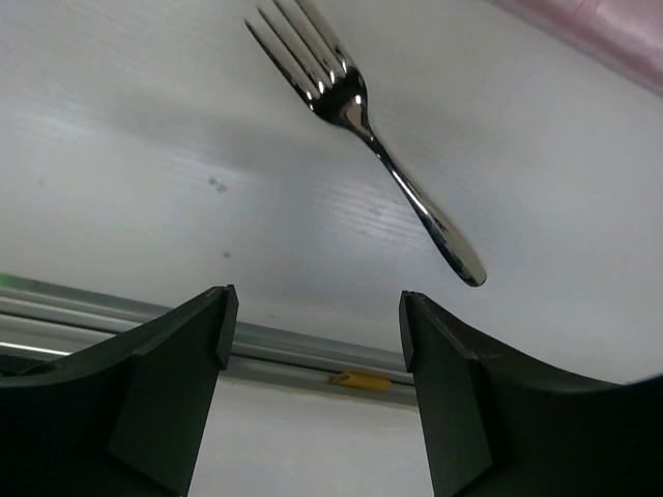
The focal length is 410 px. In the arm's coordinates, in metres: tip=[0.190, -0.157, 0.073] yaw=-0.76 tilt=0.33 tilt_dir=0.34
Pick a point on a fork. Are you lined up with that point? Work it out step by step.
Fork: at (321, 71)
Going straight down, the gripper lands at: (299, 208)
Error right in the image ≈ 0.011 m
Error up in the image ≈ 0.066 m
Image right, in the arm's axes = (cos(yaw), sin(yaw)) = (cos(-0.76), sin(-0.76)) = (0.725, -0.689)
Image up, in the arm's axes = (-sin(yaw), cos(yaw)) = (0.689, 0.725)
Move = error right · image right + error up · image up = 0.011 · (0.725, -0.689) + 0.066 · (0.689, 0.725) = (0.053, 0.040) m
Goal = tip + move = (0.190, -0.157) + (0.053, 0.040) = (0.243, -0.117) m
Distance to move = √(0.053² + 0.040²) = 0.066 m
Lined up (within 0.02 m)? 0.066 ≥ 0.02, so no
